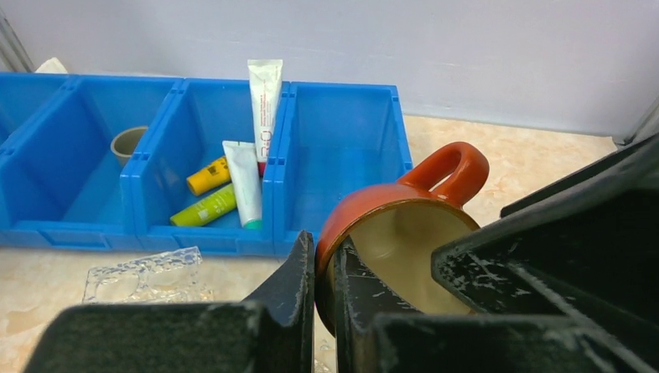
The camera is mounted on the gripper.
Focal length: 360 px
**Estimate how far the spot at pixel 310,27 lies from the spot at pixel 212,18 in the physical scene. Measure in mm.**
About 175 millimeters.

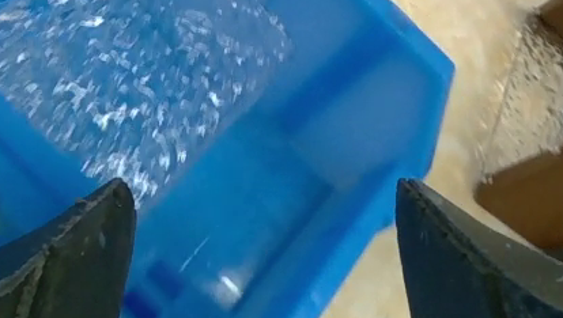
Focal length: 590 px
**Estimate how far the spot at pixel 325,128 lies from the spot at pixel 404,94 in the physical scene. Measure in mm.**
About 57 millimeters.

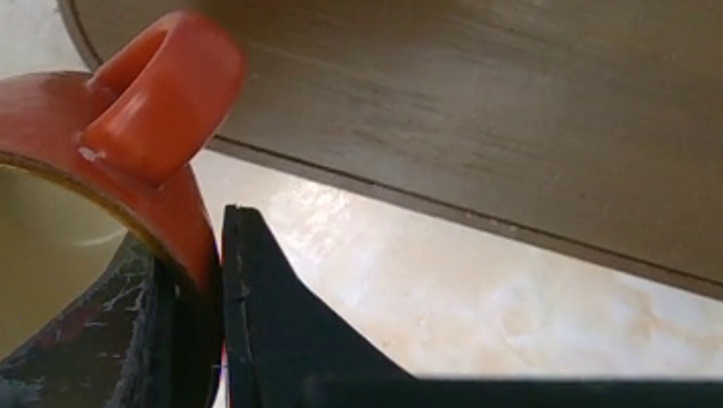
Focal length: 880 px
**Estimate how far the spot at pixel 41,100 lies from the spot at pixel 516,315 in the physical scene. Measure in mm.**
About 203 millimeters.

